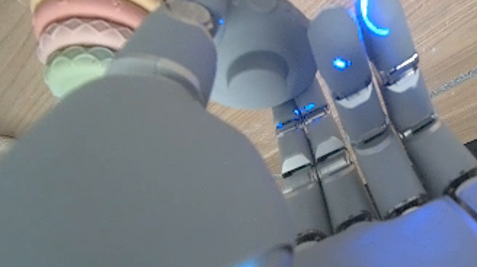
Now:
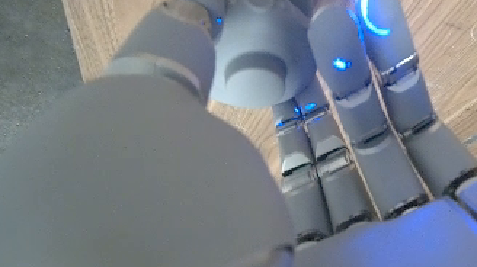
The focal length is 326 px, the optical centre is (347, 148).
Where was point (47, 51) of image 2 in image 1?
out of view
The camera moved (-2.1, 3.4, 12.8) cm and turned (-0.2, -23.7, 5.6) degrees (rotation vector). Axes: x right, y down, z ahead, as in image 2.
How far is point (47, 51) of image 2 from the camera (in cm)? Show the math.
Match in image 1: out of view, so can't triangulate
Depth by eye ≈ 83.6 cm
